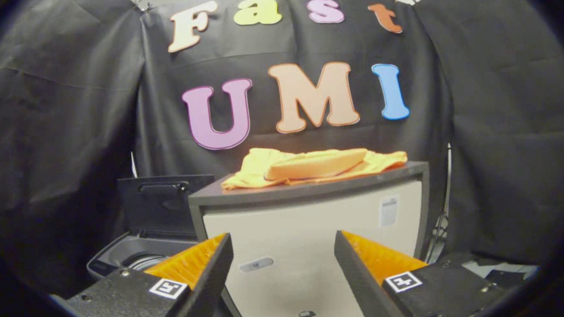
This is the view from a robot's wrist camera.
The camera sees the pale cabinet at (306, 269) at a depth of 28.2 cm.
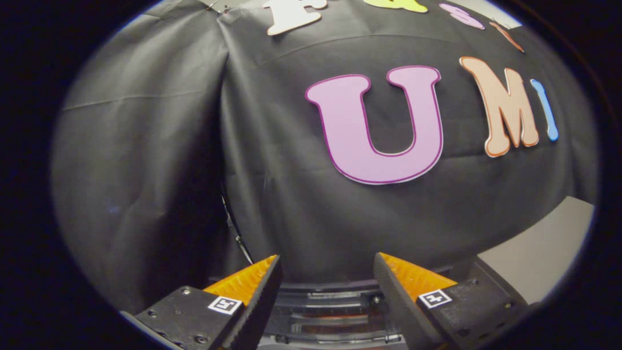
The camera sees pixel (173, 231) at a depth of 24.5 cm.
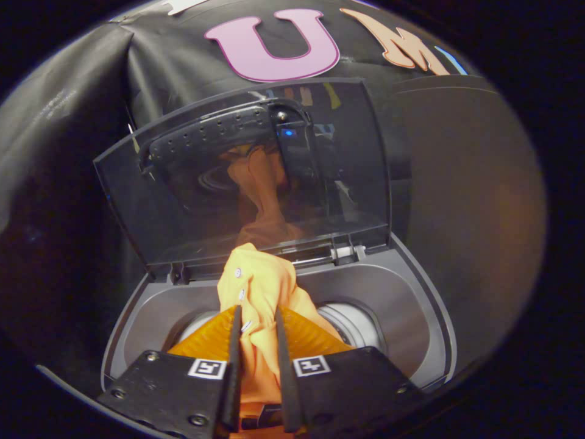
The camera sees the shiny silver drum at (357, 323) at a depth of 19.9 cm.
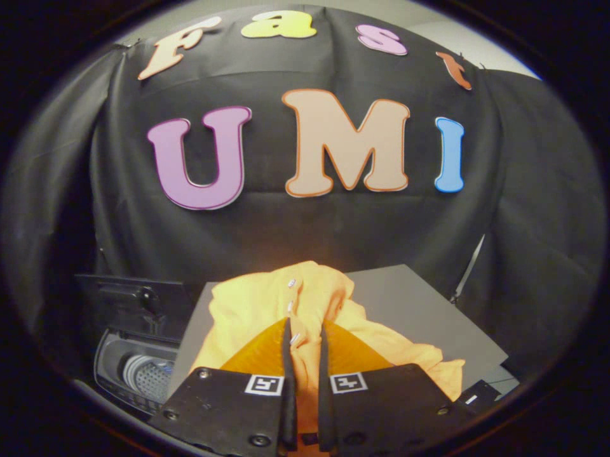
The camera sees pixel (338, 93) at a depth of 38.4 cm.
